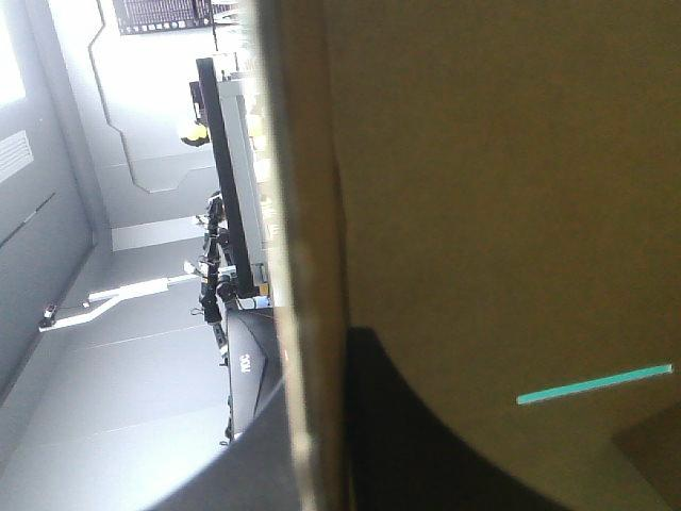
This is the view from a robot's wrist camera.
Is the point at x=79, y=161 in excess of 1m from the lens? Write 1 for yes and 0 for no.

1

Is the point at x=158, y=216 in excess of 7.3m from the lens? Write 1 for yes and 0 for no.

0

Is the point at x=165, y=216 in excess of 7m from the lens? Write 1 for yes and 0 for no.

0

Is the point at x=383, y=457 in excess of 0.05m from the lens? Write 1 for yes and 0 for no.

1

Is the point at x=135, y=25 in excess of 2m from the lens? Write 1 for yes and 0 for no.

1

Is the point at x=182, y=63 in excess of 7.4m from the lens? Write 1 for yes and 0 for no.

0

